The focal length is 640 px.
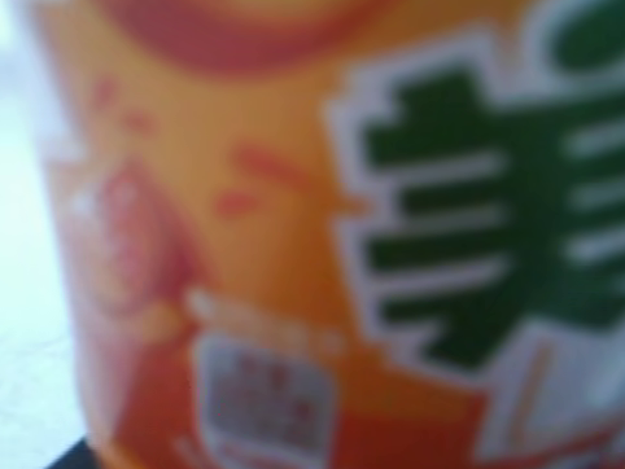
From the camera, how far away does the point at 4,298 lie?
0.228 m

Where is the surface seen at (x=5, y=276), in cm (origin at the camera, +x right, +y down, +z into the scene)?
(-11.4, 1.6, 23.8)

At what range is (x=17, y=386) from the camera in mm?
196

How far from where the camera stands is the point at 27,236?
25.9 cm

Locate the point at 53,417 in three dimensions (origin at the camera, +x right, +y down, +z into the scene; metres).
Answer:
(-0.075, 0.053, 0.188)

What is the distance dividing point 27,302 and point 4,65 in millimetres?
226

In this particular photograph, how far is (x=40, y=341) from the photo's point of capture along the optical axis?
212 mm

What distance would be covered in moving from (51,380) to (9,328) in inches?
1.20

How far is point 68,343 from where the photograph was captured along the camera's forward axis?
21.1cm

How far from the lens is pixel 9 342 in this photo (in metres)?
0.211

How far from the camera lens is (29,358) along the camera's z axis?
0.206 metres

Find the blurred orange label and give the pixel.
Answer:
[348,259]

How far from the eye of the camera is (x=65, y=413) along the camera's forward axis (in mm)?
189
